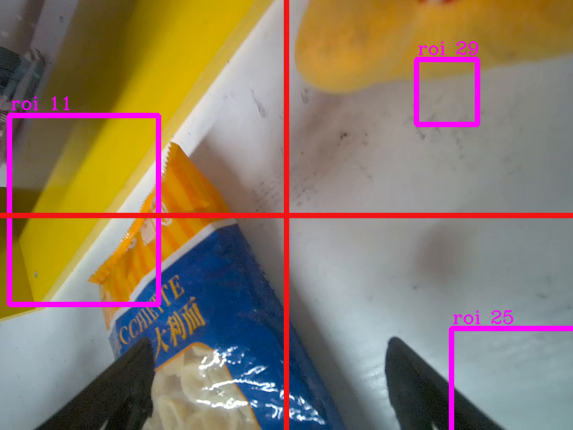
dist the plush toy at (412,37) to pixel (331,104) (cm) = 6.5
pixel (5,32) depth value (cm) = 33.6
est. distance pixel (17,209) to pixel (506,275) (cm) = 55.1
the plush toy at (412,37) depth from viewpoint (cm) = 7.5
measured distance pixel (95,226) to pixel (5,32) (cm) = 36.6
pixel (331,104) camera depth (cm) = 13.8
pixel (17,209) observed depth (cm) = 33.8
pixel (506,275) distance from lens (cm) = 10.6
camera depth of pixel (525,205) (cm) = 10.4
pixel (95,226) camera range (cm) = 24.4
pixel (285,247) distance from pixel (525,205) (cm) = 11.0
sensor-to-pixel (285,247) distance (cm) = 15.1
